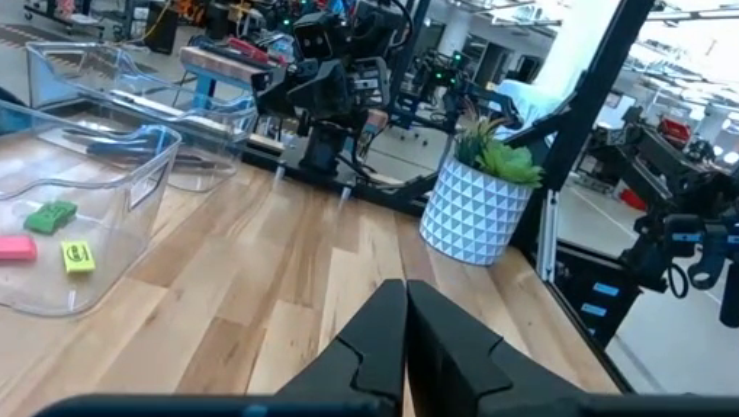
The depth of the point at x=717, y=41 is 152in.
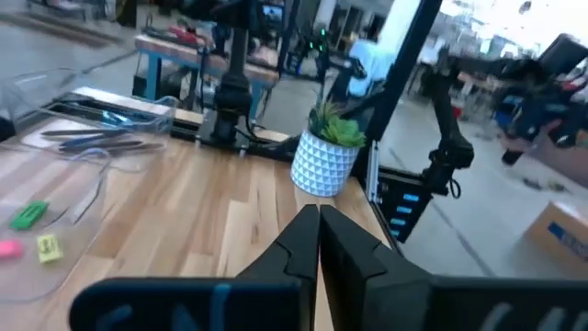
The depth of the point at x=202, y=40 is 70in.
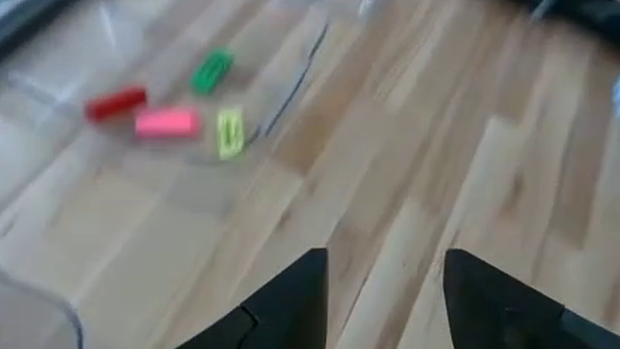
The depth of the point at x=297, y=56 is 19in.
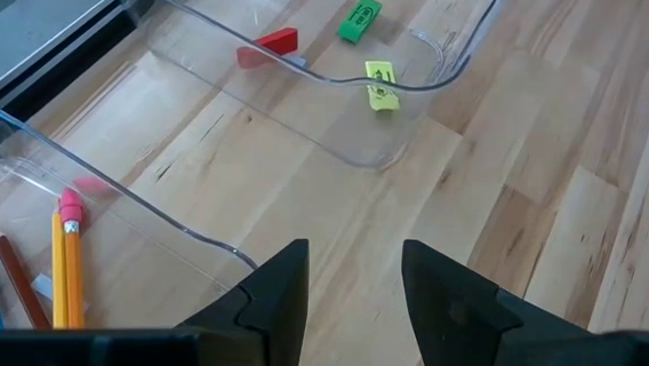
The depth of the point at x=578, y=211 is 11in.
